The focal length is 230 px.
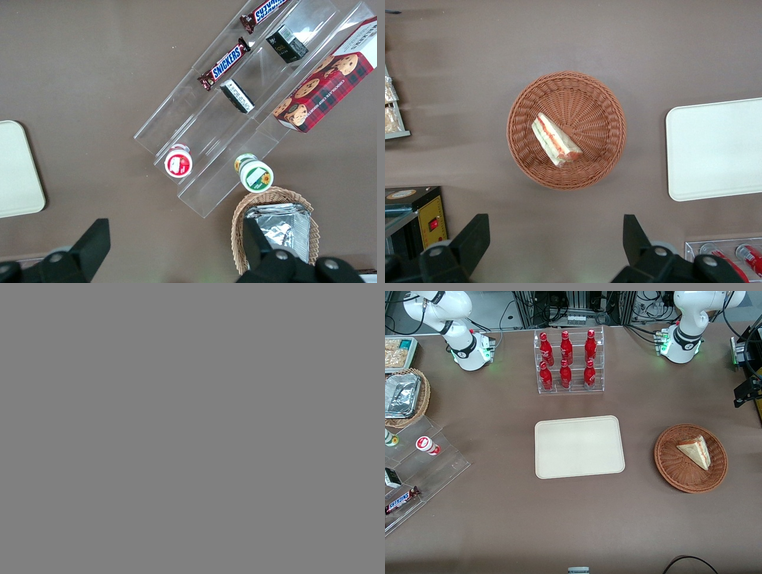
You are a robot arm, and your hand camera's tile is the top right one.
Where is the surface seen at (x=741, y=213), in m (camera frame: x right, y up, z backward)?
(0.484, -0.200, -0.663)

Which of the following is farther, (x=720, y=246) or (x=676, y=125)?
(x=720, y=246)

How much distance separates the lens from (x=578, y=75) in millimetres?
537

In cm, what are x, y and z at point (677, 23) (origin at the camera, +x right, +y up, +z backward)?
(25.9, 30.7, -57.4)

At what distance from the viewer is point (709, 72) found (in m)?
0.59

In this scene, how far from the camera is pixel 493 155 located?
626mm

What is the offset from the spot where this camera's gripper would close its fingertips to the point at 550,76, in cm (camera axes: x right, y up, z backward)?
(-4.5, 21.2, -37.3)

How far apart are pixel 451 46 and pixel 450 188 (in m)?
0.38

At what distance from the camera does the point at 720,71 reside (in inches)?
23.42

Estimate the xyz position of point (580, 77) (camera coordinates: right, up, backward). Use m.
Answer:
(0.012, 0.159, -0.539)

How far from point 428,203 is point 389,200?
8.7 cm

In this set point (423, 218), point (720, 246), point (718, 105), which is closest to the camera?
point (423, 218)

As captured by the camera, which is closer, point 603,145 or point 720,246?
point 603,145

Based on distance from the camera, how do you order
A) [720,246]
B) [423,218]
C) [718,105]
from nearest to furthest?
[423,218], [718,105], [720,246]

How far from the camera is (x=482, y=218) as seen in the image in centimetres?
13.8

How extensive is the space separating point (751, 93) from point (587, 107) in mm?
439

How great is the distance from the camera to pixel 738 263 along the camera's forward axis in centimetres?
68.0

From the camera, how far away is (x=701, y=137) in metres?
0.62

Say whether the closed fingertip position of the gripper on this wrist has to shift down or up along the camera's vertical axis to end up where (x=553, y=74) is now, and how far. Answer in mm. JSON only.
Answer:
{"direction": "up", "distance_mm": 218}

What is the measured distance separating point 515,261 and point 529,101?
0.48 meters

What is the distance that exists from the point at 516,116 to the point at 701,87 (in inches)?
19.17

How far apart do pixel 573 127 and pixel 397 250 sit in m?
0.51

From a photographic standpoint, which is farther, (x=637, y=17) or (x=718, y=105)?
(x=718, y=105)

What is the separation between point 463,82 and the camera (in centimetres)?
59.3

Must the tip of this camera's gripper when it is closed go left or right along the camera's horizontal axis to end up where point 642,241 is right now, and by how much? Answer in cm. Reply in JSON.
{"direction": "right", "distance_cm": 4.6}

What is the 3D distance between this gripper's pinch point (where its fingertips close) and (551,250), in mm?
578

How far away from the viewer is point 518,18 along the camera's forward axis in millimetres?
568
